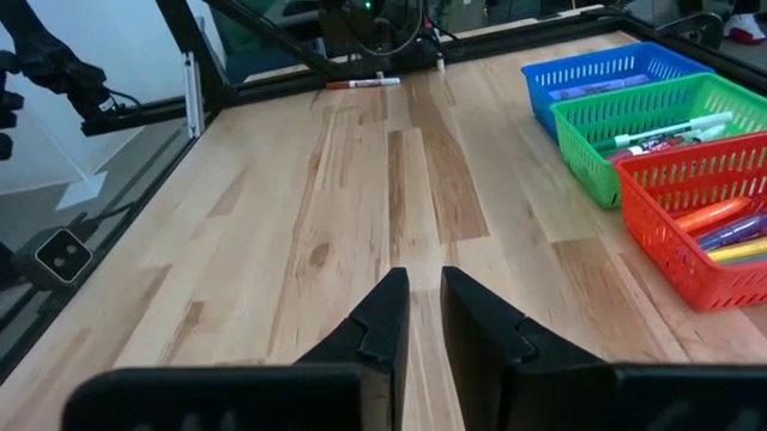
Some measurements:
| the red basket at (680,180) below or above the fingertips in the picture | above |
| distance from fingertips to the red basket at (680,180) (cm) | 28.3 |
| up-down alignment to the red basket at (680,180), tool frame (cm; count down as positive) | 2.1 |
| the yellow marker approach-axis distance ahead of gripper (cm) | 14.1 |
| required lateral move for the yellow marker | right |
